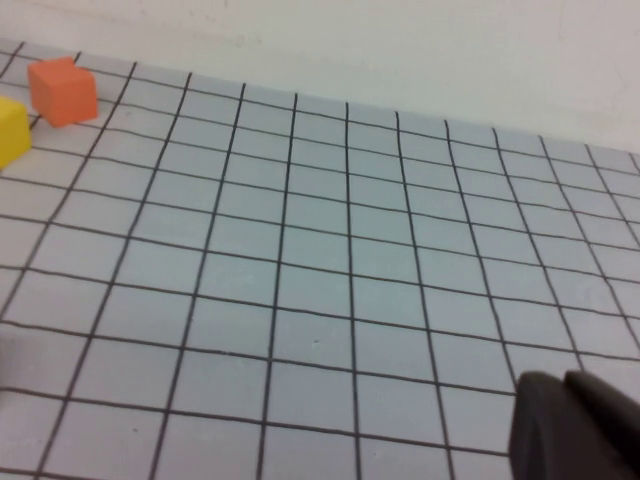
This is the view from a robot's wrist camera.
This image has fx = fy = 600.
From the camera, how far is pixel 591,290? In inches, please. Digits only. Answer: 17.9
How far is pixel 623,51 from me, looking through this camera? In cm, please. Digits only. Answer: 55.7
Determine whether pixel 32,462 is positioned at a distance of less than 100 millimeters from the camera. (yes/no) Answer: No
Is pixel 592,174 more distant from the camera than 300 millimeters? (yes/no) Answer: Yes
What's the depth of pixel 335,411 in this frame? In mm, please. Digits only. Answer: 330
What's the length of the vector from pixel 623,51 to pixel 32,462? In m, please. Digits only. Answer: 0.568
